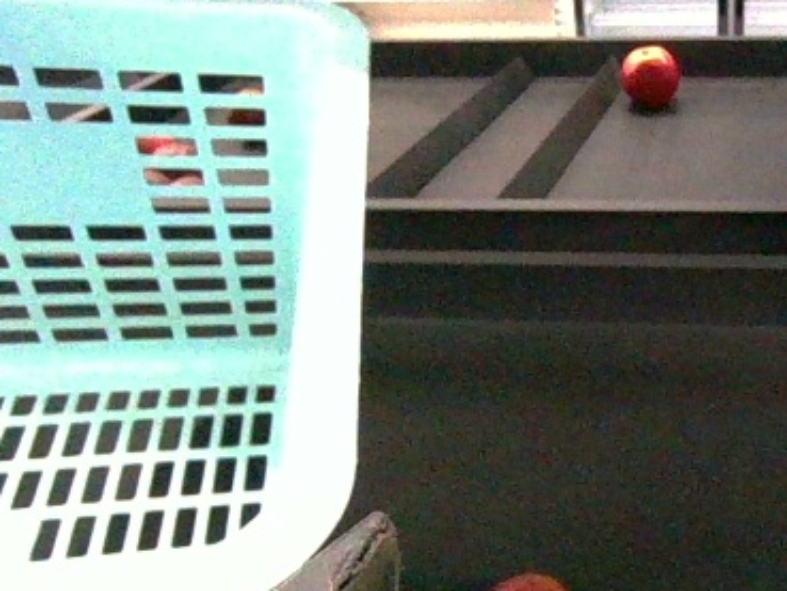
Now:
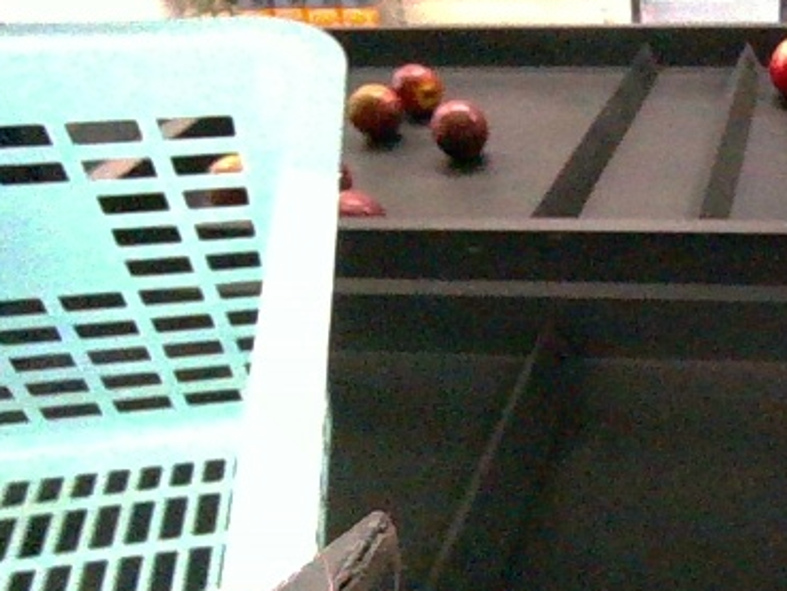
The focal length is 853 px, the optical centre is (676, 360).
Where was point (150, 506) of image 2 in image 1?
[151, 425]
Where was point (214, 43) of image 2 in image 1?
[253, 10]
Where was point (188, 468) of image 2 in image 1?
[185, 395]
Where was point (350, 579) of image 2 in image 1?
on the gripper
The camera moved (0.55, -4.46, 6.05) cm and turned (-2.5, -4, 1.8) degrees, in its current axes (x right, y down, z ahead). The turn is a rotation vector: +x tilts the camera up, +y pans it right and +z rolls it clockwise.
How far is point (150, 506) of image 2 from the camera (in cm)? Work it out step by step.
In image 1: (151, 425)
Lens distortion: small
Corrected for the turn = (151, 425) rotated by (2.5, 4, -1.8) degrees = (233, 401)
Parallax in y = 401 - 506 = -105 px
Pixels from centre = 401 - 360 = 41 px
Depth = (focal length · move down - pixels from centre · move ahead) / parallax = (853 · (-4.46) - 41 · 6.05) / (-105) = (-3804.38 - 248.05) / (-105) = -4052.43 / (-105) = 38.6 cm
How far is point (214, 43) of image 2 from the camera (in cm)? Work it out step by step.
In image 1: (253, 10)
Lens distortion: small
Corrected for the turn = (253, 10) rotated by (2.5, 4, -1.8) degrees = (307, -10)
Parallax in x = 307 - 214 = 93 px
Pixels from centre = 307 - 676 = -369 px
Depth = (focal length · move right - pixels from centre · move ahead) / parallax = (853 · 0.55 - (-369) · 6.05) / 93 = (469.15 - (-2232.45)) / 93 = 2701.6 / 93 = 29.0 cm
